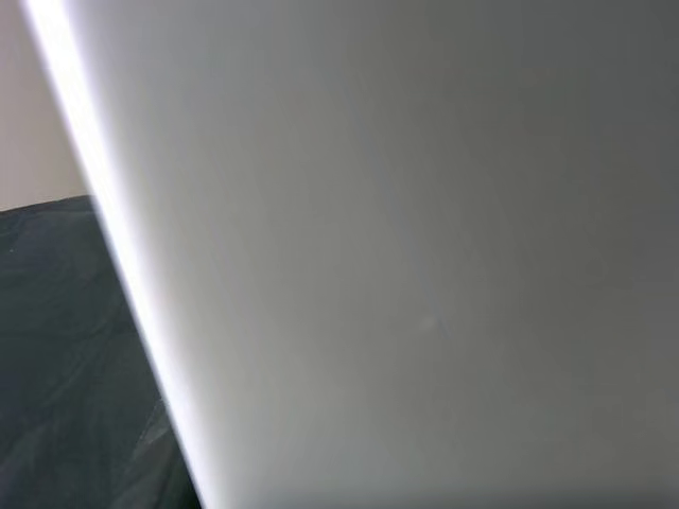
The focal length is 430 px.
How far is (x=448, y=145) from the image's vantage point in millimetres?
40

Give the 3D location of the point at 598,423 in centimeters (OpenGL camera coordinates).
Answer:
(2.8, -1.9, -4.7)

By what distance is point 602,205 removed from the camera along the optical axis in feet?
0.128

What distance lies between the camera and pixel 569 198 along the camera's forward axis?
3.9 centimetres

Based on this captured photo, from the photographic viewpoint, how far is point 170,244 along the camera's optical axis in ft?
0.171

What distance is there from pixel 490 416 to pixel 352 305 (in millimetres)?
21

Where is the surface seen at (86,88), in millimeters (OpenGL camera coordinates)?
(-25, 17, -42)

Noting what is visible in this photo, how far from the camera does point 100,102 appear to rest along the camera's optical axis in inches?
1.71

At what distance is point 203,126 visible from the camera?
1.83 inches

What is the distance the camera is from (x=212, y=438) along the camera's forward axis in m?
0.058

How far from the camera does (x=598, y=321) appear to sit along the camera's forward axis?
0.043 meters

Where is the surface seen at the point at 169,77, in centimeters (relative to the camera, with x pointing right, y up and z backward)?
(-1.8, 1.9, -4.5)

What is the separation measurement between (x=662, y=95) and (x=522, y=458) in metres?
0.042

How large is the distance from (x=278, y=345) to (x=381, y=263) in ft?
0.053

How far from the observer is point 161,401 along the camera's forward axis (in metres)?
0.120

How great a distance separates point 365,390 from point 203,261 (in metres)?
0.025

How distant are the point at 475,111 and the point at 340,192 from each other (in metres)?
0.015

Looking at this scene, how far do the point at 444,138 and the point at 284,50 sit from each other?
1.9 cm
